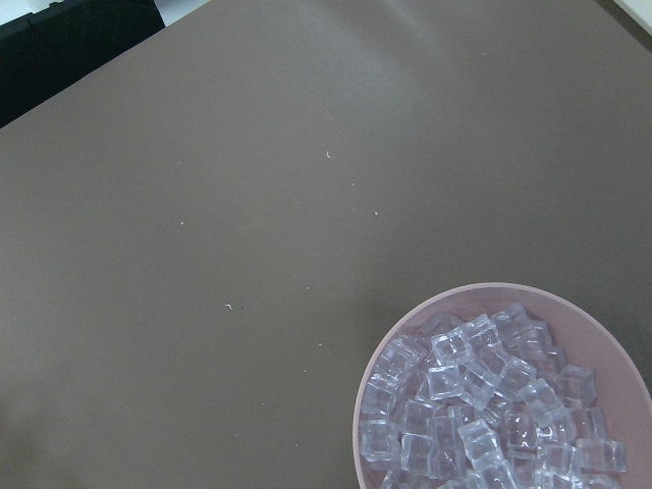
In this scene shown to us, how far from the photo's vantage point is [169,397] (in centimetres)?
39.3

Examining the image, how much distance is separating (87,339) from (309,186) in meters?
0.23

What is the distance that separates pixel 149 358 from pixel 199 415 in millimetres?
64

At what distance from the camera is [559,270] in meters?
0.43

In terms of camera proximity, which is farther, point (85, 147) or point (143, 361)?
point (85, 147)

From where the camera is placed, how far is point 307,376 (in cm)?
40.1

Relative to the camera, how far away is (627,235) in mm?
439

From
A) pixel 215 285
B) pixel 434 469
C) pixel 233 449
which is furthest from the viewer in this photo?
pixel 215 285

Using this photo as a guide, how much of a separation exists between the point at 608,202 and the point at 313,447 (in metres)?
0.35

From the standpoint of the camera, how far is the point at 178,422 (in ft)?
1.28

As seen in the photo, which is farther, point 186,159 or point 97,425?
point 186,159

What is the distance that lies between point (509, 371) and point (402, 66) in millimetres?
301

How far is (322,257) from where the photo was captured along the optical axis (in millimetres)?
424

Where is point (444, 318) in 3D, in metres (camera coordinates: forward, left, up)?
(0.362, -0.090, -0.054)

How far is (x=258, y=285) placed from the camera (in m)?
0.42

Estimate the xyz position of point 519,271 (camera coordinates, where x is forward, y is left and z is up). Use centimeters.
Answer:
(42.9, -17.4, -2.2)

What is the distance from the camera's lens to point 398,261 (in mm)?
426

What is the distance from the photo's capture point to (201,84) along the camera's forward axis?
457 mm

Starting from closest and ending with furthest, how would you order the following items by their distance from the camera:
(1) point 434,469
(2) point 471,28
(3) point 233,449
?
(1) point 434,469 < (3) point 233,449 < (2) point 471,28

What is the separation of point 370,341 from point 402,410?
8.0cm

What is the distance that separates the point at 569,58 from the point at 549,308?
0.29 m

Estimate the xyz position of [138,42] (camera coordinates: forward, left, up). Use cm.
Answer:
(48.9, 19.5, 21.2)
